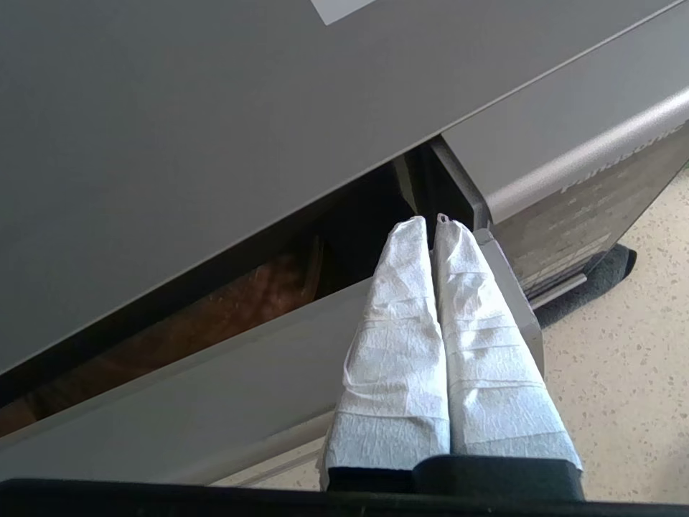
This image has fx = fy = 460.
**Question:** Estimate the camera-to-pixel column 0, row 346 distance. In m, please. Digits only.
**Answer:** 0.145

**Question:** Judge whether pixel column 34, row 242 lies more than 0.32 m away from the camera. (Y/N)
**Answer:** N

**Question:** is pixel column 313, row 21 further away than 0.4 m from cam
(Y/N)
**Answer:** N

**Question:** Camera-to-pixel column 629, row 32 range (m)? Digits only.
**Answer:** 0.117

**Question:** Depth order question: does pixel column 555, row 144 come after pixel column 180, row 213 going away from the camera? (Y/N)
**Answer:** N

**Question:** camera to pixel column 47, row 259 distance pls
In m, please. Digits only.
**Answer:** 0.149

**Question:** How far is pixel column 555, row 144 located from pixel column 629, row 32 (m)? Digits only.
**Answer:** 0.038

